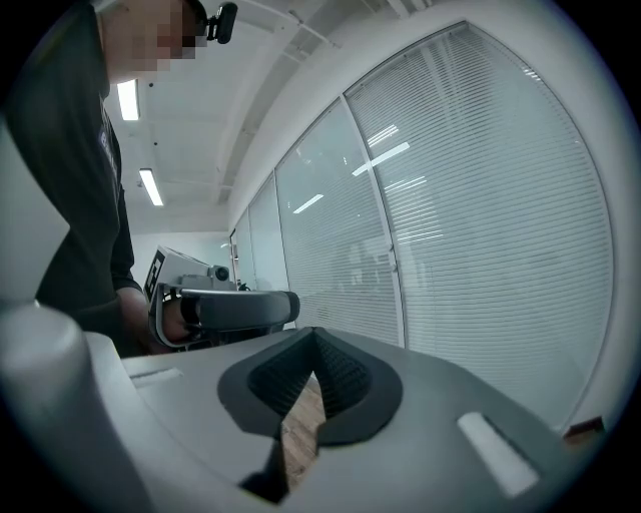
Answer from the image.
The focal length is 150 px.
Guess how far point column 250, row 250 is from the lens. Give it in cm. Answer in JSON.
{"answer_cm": 251.0}
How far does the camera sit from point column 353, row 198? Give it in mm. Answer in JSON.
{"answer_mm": 959}
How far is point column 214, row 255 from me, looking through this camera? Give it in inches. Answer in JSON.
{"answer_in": 132.8}
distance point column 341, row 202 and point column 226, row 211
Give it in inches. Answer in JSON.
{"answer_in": 149.2}
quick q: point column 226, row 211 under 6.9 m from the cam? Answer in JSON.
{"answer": true}
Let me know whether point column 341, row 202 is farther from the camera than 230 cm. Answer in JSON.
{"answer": false}
